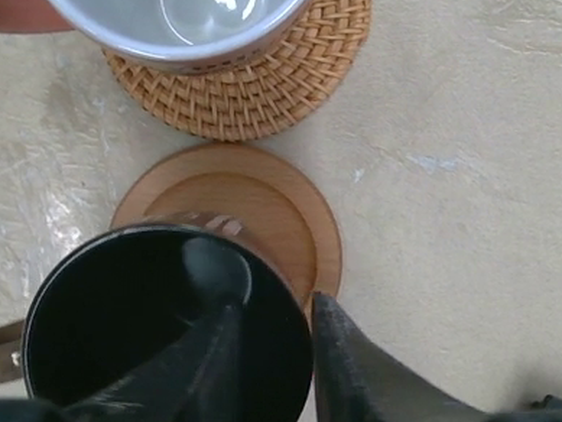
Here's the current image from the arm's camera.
(1) What forward distance along the tool axis separates the fingertips from the plain wood coaster at pixel (244, 182)? Measure in centimeters. Digits only.
Solution: 6.9
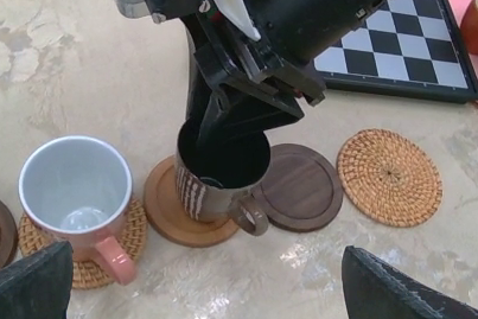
(2) What forward distance along the tool axis separates the fingertips from the dark brown coaster at pixel (299, 193)? Measure in centimeters. Digits only.
Solution: 18.9
